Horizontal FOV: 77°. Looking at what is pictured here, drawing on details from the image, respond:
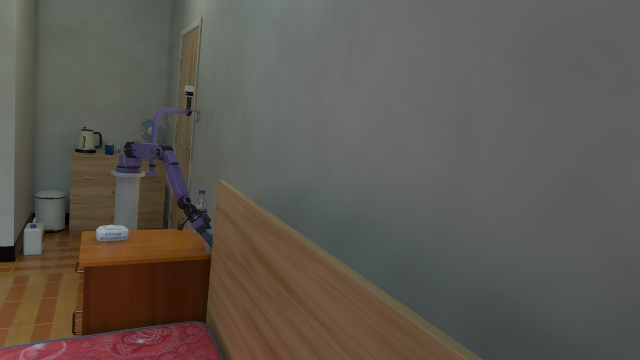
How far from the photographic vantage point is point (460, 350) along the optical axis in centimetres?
59.2

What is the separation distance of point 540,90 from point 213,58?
96.29 inches

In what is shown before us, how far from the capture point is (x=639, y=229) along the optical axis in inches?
23.24

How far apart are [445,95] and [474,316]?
48.6cm

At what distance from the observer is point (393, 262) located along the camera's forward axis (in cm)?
106.6

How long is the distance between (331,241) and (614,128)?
87.9cm

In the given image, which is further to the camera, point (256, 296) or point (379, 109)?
point (256, 296)

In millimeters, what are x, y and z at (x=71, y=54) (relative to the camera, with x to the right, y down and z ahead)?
(-2419, -1222, 3934)

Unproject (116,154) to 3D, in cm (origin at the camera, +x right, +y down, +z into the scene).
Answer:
(-202.6, -25.4, 402.3)

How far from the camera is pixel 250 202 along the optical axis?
138.2 centimetres

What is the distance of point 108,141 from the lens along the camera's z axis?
422.7 centimetres

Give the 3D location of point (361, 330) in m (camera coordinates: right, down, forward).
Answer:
(0.081, 0.295, 0.791)

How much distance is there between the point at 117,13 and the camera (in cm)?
405.2

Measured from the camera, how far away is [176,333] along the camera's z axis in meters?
1.66

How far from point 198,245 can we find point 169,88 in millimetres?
3037

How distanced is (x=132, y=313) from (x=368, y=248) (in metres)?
1.12

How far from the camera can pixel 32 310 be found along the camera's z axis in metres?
2.52

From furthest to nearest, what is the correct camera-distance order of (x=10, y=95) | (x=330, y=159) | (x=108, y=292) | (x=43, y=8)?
(x=43, y=8), (x=10, y=95), (x=108, y=292), (x=330, y=159)

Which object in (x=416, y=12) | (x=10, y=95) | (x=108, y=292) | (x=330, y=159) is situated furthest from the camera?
(x=10, y=95)

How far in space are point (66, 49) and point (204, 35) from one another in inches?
71.17

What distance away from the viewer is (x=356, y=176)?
4.030ft

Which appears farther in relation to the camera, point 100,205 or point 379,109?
point 100,205

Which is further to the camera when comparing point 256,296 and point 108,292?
point 108,292
